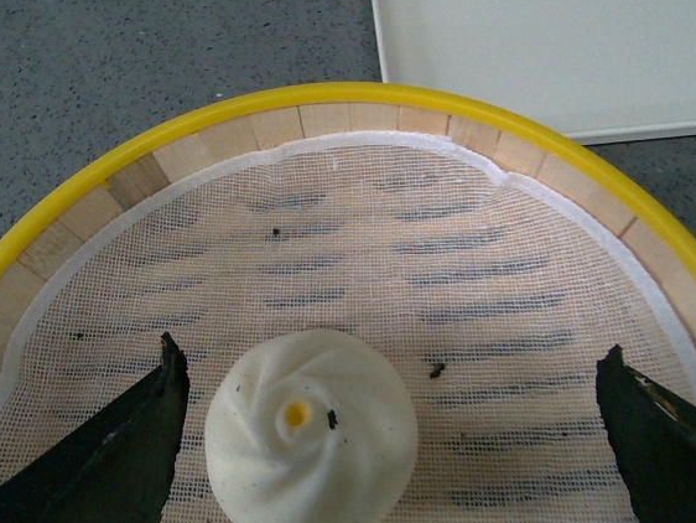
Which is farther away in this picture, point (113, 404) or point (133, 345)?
Point (133, 345)
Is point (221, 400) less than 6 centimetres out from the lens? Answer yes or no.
No
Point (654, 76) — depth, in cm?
24.5 centimetres
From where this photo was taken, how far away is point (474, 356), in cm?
15.5 centimetres
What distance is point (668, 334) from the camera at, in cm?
13.8 centimetres
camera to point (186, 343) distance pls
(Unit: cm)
16.2 centimetres
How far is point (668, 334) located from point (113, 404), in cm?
14.1 centimetres
